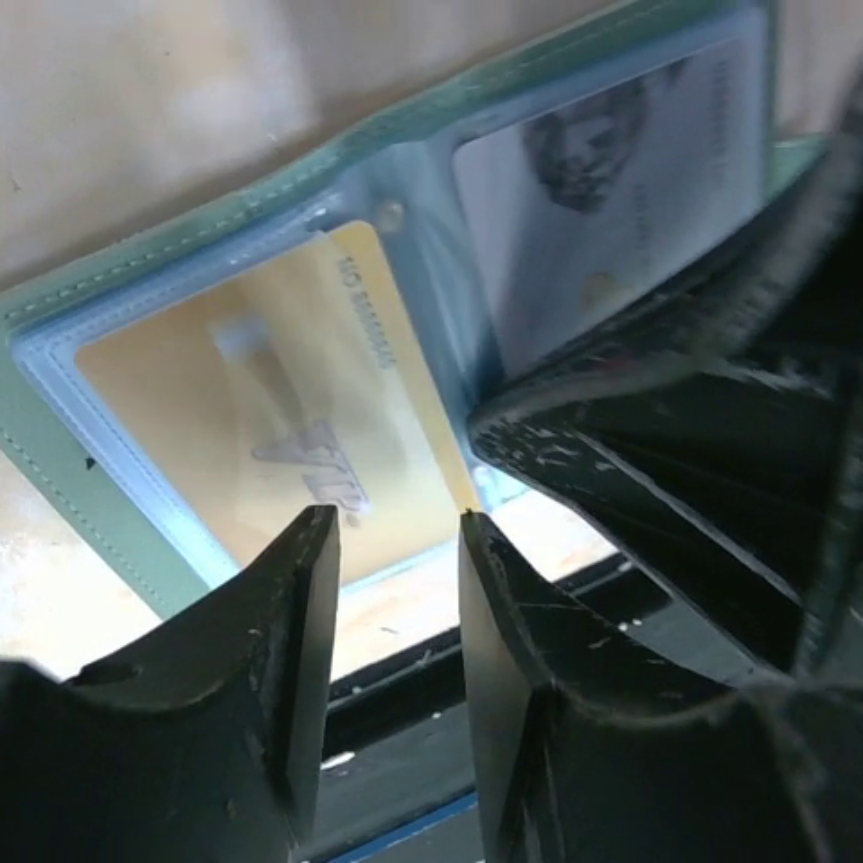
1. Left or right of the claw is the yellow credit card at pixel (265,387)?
Left.
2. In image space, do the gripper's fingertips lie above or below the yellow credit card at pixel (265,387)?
Below.
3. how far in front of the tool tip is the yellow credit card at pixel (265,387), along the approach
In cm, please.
1.6 centimeters.
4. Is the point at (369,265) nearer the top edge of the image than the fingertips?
Yes.
